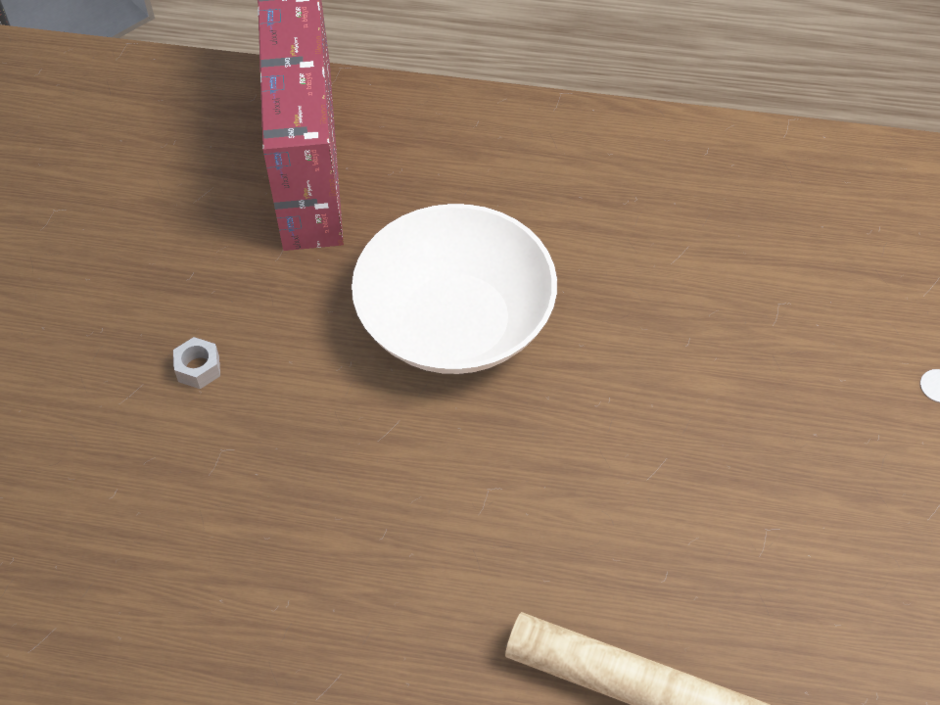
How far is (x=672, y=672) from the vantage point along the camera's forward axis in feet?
2.302

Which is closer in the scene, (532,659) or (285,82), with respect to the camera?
(532,659)

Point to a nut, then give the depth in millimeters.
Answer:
(191,353), 835 millimeters

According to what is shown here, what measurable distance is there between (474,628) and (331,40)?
1334mm

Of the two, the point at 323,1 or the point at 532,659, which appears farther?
the point at 323,1

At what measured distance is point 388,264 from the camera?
0.852 m

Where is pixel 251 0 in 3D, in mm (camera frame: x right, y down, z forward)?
(-316, -508, 1968)

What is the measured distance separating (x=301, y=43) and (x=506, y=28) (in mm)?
1121

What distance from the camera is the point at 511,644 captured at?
71.2cm

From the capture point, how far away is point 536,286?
0.841 m

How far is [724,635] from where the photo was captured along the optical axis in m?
0.737

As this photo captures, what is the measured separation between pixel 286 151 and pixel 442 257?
12.3 cm

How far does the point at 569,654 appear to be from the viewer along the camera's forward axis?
2.315ft

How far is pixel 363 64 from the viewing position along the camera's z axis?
6.215ft

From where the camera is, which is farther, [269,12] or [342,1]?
[342,1]

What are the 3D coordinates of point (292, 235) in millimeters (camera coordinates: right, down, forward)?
(-114, -75, 873)

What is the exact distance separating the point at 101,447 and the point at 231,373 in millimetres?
89

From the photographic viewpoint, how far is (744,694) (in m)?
0.718
